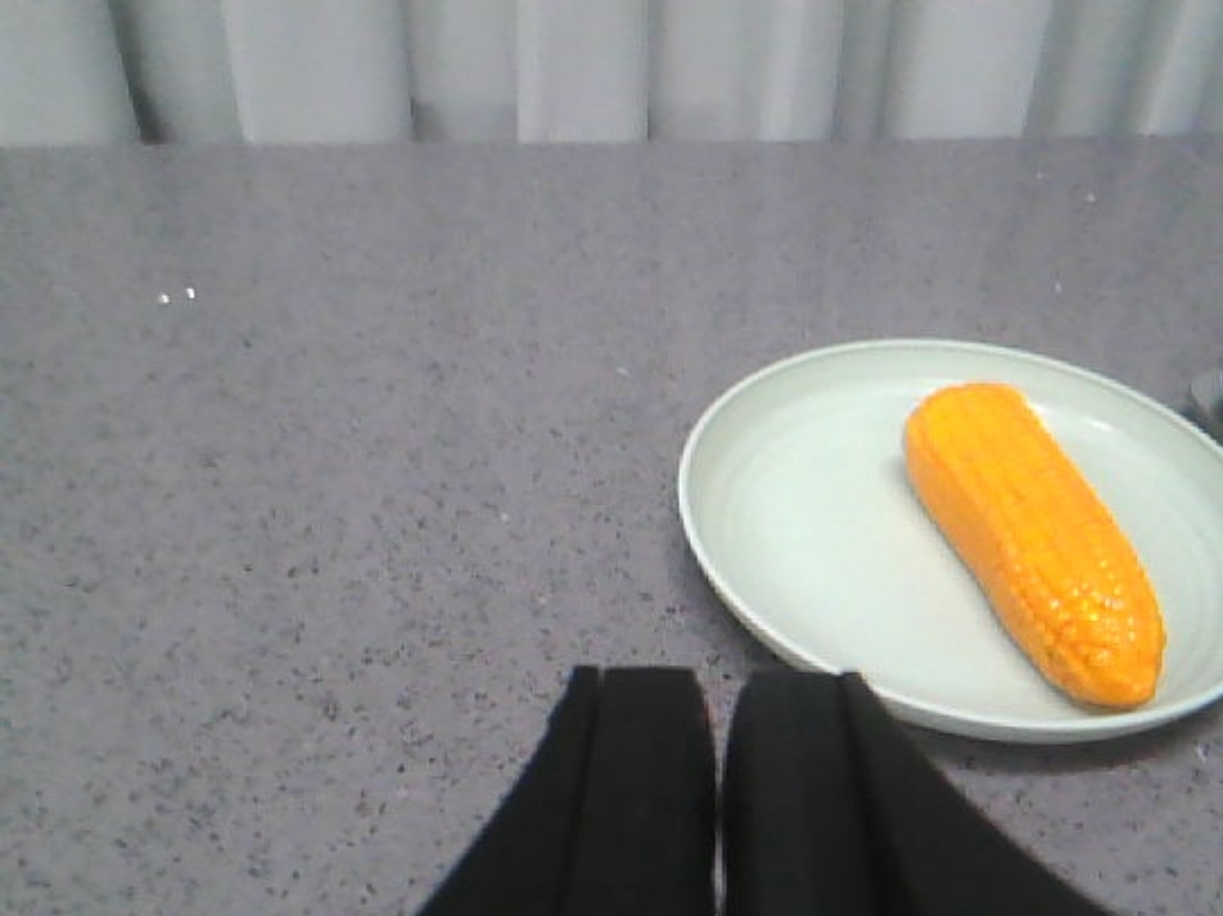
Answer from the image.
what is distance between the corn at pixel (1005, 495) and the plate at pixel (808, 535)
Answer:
Roughly 2.7 in.
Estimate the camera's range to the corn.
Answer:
Roughly 13.6 in.
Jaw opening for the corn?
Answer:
Roughly 1.7 in.
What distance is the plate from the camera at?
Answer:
Roughly 15.0 in.
